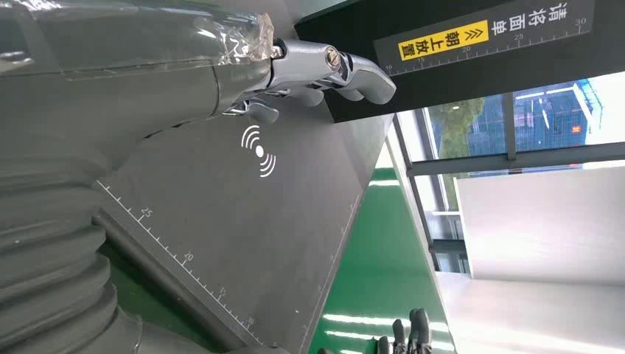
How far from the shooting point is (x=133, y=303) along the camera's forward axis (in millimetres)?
228
